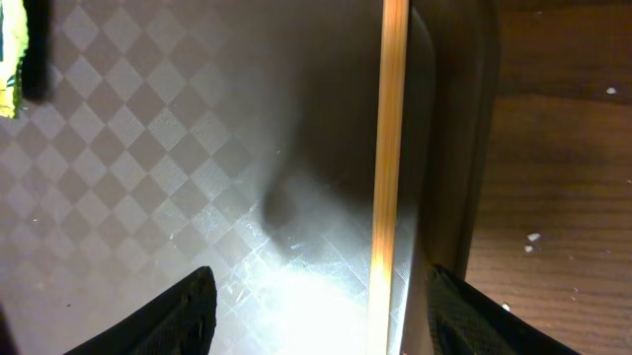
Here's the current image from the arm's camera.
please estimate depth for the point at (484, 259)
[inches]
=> Approx. 4.5 in.
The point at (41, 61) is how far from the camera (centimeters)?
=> Approx. 12.5 cm.
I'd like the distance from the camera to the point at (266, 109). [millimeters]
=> Approx. 114 mm.
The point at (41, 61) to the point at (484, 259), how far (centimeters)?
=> Approx. 18.4 cm.
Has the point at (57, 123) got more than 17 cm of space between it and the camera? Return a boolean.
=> False
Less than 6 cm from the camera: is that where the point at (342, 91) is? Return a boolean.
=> False
